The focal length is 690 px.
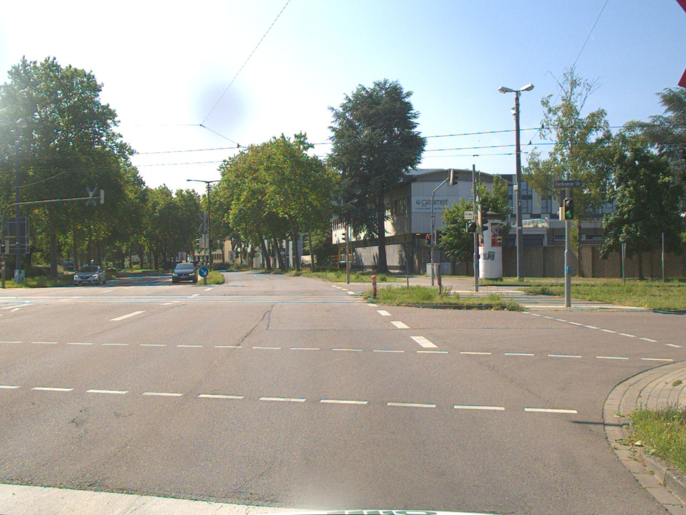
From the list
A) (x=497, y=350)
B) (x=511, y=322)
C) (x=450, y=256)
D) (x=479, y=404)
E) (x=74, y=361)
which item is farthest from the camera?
(x=450, y=256)

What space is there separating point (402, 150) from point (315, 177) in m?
8.84

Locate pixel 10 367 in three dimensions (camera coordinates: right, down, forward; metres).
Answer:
(-4.68, 1.47, 9.78)

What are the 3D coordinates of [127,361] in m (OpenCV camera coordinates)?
(-3.18, 1.46, 10.25)

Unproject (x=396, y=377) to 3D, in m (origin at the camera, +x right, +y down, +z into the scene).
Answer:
(0.68, 1.46, 8.87)

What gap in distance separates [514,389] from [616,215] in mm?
38729

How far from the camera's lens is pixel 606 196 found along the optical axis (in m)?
44.4

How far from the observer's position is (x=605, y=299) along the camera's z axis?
899 inches

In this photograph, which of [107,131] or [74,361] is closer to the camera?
[74,361]

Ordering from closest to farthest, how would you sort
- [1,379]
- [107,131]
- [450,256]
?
[1,379], [450,256], [107,131]

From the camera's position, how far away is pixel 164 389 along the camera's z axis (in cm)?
804

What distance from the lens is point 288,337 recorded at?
13.1m

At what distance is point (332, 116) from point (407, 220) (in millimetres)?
12404

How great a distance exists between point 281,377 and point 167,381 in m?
1.41

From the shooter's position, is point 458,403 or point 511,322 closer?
point 458,403

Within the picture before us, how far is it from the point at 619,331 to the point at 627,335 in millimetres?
810

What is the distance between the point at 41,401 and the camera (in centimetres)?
737

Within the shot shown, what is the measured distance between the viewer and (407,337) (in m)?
13.1

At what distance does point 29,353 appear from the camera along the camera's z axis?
1104cm

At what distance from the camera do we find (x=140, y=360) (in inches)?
412

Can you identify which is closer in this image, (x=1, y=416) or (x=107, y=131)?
(x=1, y=416)

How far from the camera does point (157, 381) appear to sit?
854 cm

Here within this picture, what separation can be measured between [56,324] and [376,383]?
1055 centimetres
